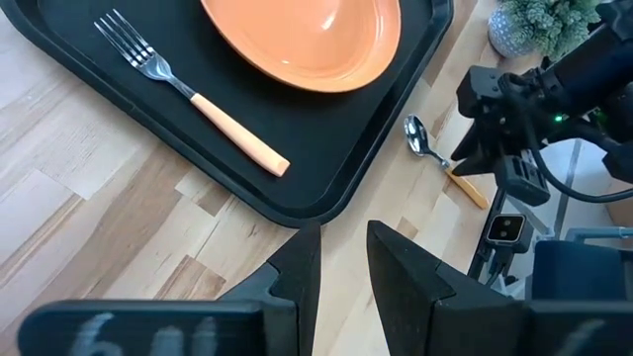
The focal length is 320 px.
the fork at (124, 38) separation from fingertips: 294 mm
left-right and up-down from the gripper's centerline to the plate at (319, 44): left by 10 mm, up by 79 mm
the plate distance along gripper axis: 312 mm
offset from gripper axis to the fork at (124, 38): left by 186 mm, up by 79 mm
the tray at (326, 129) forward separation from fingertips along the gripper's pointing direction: 268 mm
